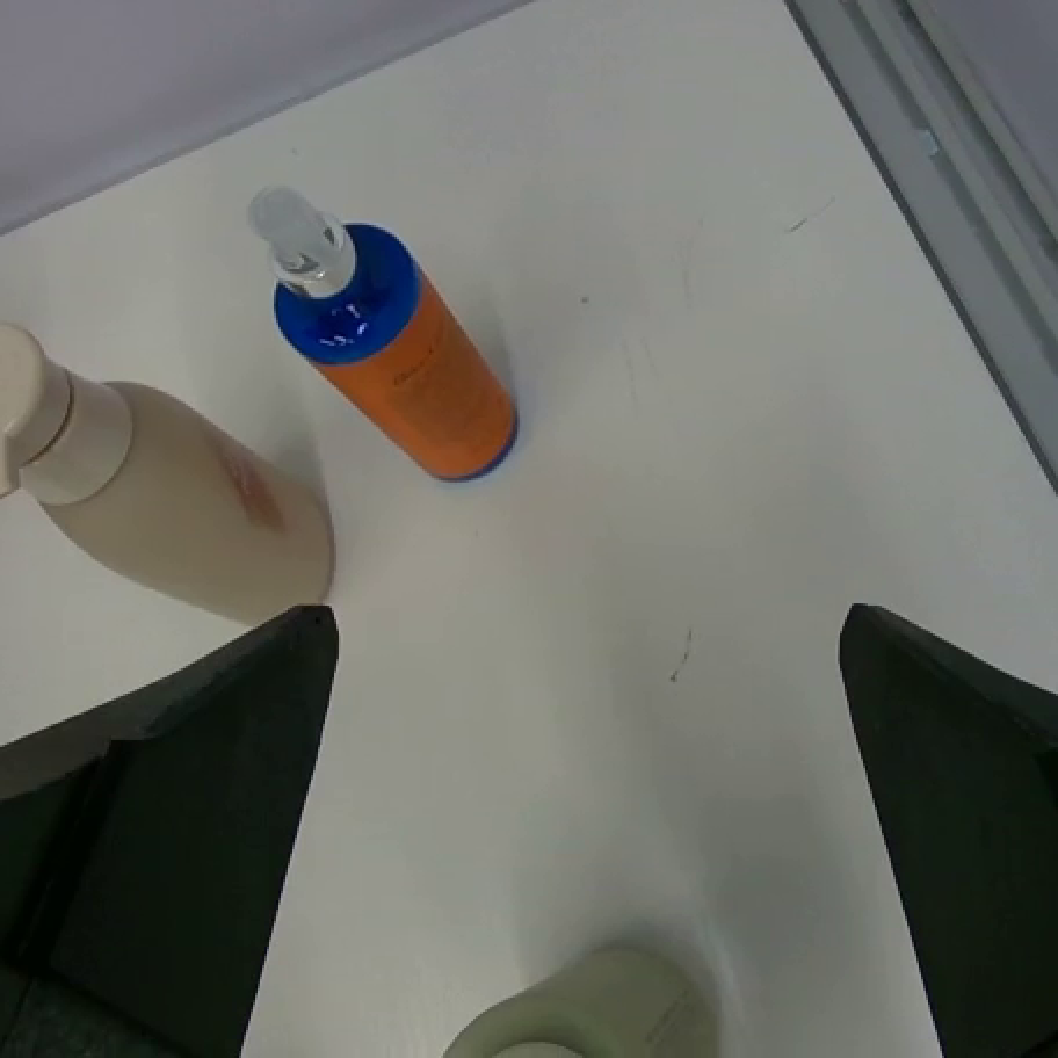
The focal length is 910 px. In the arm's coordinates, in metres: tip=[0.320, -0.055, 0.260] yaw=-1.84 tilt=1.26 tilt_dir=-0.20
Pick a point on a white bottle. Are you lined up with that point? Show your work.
White bottle: at (138, 479)
Going straight down, the gripper lands at: (724, 778)
Gap right in the image: about -0.192 m
Gap up in the image: about 0.097 m
Image right, in the arm's axes = (cos(yaw), sin(yaw)) = (cos(-1.84), sin(-1.84)) = (-0.266, -0.964)
Image up, in the arm's axes = (-sin(yaw), cos(yaw)) = (0.964, -0.266)
Move = gap right * image right + gap up * image up = -0.192 * (-0.266, -0.964) + 0.097 * (0.964, -0.266) = (0.145, 0.159) m
New position = tip + move = (0.320, -0.055) + (0.145, 0.159) = (0.465, 0.104) m
Length of the move = sqrt(0.145^2 + 0.159^2) = 0.215 m
Lined up (within 0.02 m)? 0.215 >= 0.02, so no
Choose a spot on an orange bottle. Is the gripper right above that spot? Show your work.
Orange bottle: at (360, 309)
Going straight down, the gripper lands at: (724, 778)
Gap right in the image: about -0.107 m
Gap up in the image: about 0.152 m
Image right, in the arm's axes = (cos(yaw), sin(yaw)) = (cos(-1.84), sin(-1.84)) = (-0.266, -0.964)
Image up, in the arm's axes = (-sin(yaw), cos(yaw)) = (0.964, -0.266)
Move = gap right * image right + gap up * image up = -0.107 * (-0.266, -0.964) + 0.152 * (0.964, -0.266) = (0.175, 0.063) m
New position = tip + move = (0.320, -0.055) + (0.175, 0.063) = (0.495, 0.008) m
Length of the move = sqrt(0.175^2 + 0.063^2) = 0.186 m
Lined up (within 0.02 m)? 0.186 >= 0.02, so no
